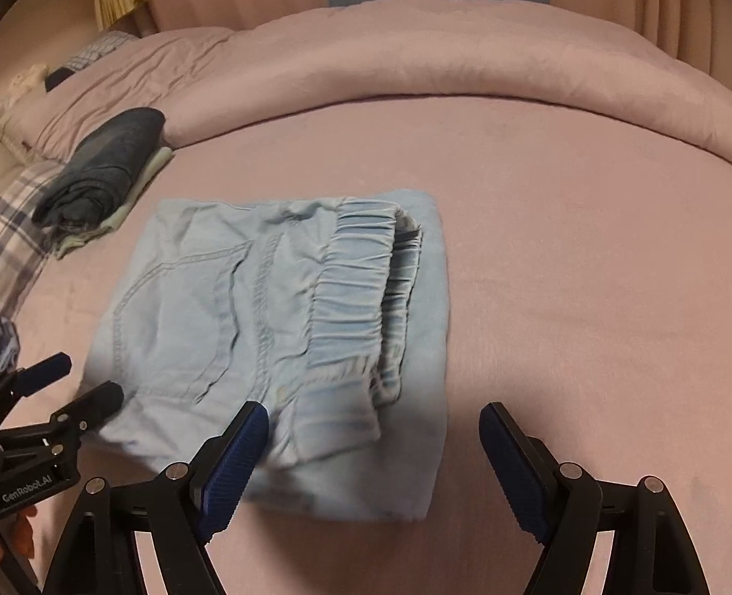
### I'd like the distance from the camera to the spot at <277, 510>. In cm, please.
11.9 centimeters or so.

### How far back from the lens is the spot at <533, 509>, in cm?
Depth: 6.0 centimeters.

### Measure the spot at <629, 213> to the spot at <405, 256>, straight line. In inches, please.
About 7.5 inches, straight-line.

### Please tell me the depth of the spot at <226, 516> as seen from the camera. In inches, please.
It's roughly 2.7 inches from the lens.

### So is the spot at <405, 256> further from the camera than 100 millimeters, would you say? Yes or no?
Yes.

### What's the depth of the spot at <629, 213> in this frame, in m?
The depth is 0.184 meters.

